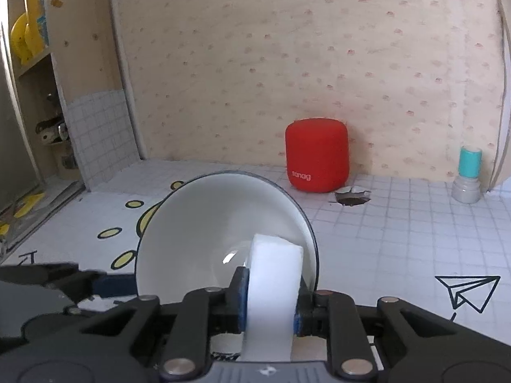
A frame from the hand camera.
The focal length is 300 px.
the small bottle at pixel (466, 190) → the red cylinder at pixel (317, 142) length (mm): 215
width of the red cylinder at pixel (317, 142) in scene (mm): 86
